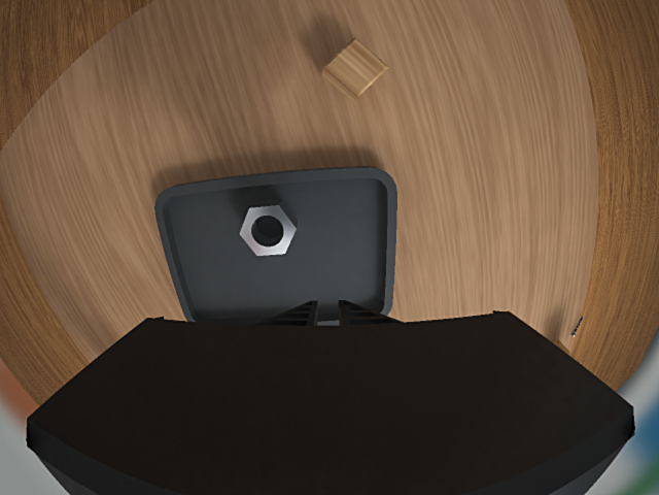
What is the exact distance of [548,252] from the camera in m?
0.213

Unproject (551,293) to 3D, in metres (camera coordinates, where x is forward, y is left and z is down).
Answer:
(0.233, -0.244, 0.050)

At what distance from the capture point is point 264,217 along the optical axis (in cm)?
18.4

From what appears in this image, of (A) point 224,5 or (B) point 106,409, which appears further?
(A) point 224,5

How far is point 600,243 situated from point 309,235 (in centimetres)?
213.4

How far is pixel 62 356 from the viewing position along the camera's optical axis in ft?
4.491

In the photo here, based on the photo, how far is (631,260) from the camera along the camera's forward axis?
1.335 meters

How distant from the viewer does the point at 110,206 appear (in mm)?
174

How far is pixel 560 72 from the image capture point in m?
0.148

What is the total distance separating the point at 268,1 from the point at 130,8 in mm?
1331

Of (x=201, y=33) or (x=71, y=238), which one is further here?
(x=71, y=238)

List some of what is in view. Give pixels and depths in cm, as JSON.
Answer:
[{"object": "tray", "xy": [315, 260], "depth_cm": 19.8}, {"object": "block", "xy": [353, 69], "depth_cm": 13.1}, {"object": "nut", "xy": [264, 241], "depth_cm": 18.0}]

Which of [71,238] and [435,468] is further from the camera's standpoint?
[71,238]

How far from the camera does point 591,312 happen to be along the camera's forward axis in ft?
4.849

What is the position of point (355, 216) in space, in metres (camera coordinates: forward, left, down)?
(0.187, -0.018, -0.021)

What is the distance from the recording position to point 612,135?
96.1 cm

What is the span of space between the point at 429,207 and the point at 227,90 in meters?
0.163

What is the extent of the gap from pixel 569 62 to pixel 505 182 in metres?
0.148
